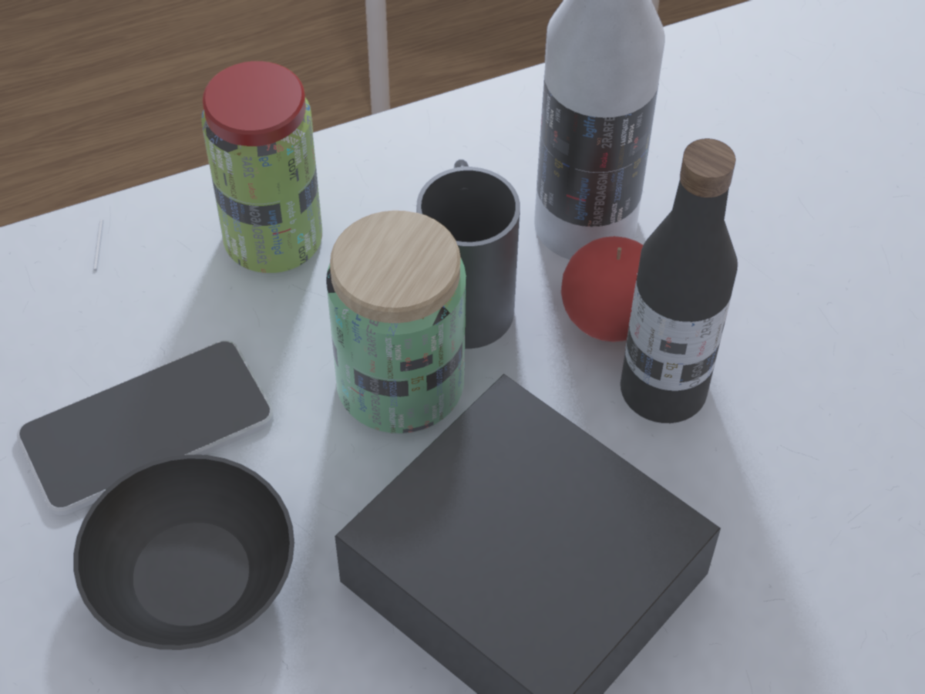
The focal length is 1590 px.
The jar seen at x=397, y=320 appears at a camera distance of 958 millimeters.
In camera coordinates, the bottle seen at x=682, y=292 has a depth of 954 millimeters.
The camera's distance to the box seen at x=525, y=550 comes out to 943 millimeters.
